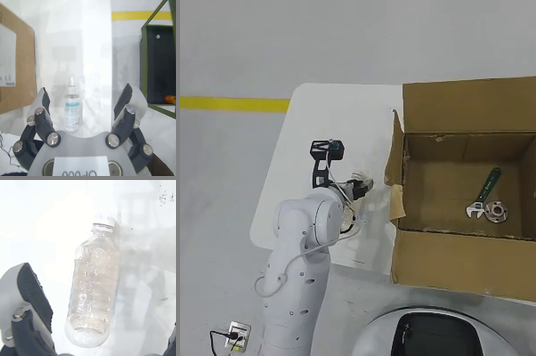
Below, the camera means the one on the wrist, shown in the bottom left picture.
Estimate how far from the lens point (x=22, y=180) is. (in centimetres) 24.4
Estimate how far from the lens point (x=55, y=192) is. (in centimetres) 24.0
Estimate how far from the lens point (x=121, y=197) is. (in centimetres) 22.7
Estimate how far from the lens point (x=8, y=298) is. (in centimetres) 9.0
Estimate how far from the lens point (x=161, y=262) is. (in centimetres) 23.2
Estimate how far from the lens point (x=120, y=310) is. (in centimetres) 25.5
